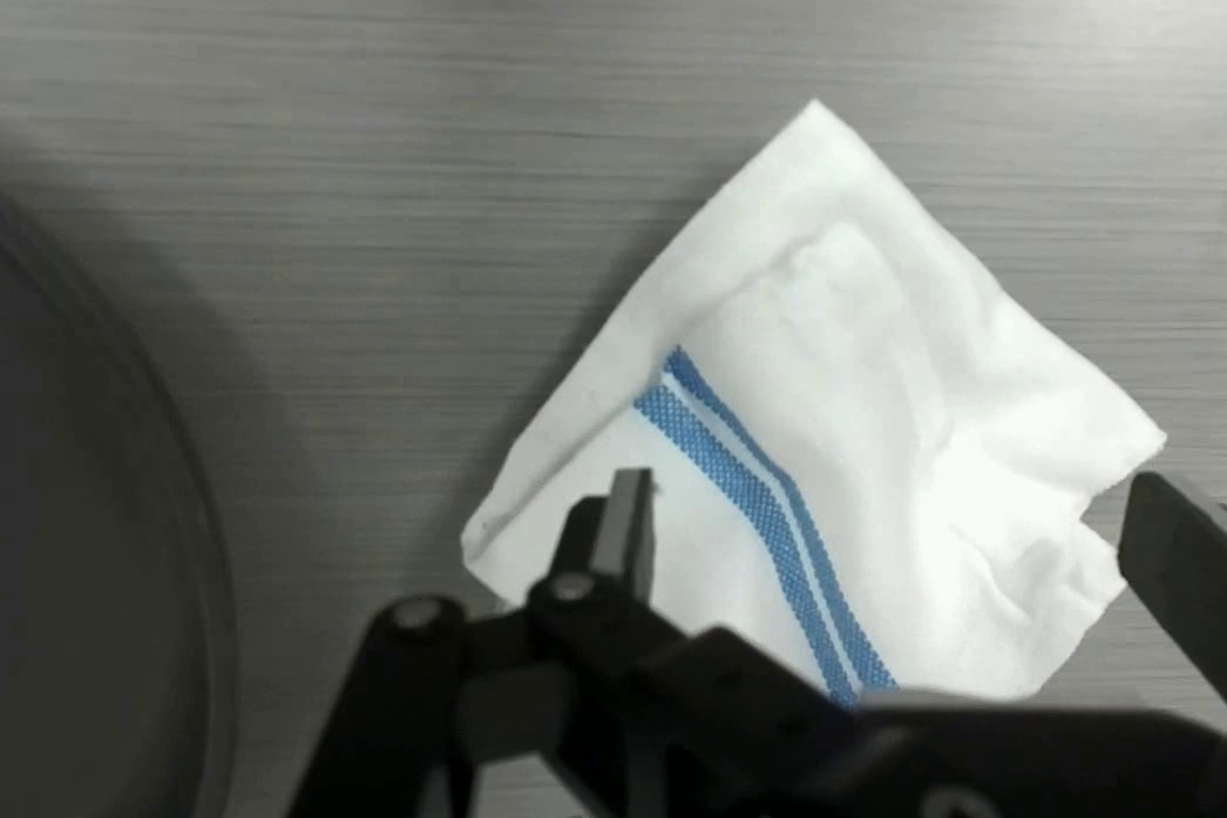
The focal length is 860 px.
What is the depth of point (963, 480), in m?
0.249
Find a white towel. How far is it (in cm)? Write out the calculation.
Pixel: (881, 435)
Endpoints: (617, 311), (1036, 687)
Size in pixels = √((1036 - 617)² + (687 - 311)²) = 563 px
Physical size ≈ 16.7 cm
Distance from the camera = focal length × physical size / size in pixels = 860 × 16.7 / 563 = 25.5 cm
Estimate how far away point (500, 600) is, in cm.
26.6
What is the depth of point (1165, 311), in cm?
26.5
